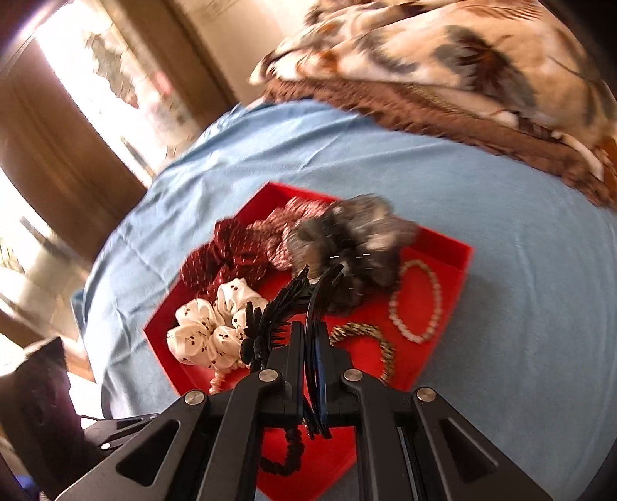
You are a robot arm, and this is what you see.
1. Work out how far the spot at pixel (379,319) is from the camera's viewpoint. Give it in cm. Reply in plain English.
Seen from the camera, the spot at pixel (379,319) lies at a depth of 17.7 centimetres.
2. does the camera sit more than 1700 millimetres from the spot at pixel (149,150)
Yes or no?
no
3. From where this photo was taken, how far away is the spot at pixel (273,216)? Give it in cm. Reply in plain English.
The spot at pixel (273,216) has a depth from the camera of 23.7 centimetres.
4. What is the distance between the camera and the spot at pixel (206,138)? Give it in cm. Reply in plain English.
From the viewpoint of this photo, the spot at pixel (206,138) is 52.7 centimetres away.
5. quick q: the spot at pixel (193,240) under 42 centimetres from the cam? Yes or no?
yes
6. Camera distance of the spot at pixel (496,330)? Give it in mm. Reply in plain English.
Seen from the camera, the spot at pixel (496,330) lies at a depth of 138 millimetres.
